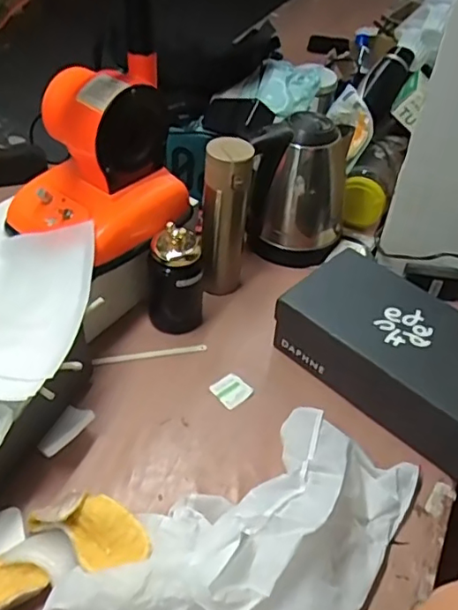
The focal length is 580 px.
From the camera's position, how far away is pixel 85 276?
26.96 inches

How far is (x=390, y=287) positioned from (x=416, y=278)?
152 millimetres

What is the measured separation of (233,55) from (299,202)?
27.3 centimetres

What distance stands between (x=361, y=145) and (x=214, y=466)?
633 mm

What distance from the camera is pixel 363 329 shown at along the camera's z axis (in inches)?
28.63

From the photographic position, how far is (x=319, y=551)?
57.2 cm

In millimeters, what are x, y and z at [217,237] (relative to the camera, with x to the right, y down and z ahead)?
(-16, -96, 823)

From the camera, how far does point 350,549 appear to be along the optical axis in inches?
23.39

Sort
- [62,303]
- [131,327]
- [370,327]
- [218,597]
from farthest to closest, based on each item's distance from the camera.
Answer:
[131,327] > [370,327] > [62,303] > [218,597]

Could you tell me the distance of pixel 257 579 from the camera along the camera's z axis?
0.52m

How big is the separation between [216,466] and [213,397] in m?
0.10

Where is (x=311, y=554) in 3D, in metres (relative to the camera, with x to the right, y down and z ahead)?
(0.080, 0.240, 0.567)

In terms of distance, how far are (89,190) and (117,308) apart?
17.1 centimetres

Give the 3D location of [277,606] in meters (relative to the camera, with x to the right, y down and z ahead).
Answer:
(0.043, 0.267, 0.522)

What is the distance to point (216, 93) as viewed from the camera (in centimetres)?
99.7

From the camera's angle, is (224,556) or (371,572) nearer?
(224,556)

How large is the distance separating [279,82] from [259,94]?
0.04 m

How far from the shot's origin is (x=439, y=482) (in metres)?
0.69

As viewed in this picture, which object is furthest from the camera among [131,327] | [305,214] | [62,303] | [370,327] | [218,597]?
[305,214]

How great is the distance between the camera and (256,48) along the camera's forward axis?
0.97 meters

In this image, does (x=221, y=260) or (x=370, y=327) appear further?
(x=221, y=260)

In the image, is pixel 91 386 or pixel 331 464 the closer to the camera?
pixel 331 464

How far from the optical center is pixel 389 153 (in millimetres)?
1059
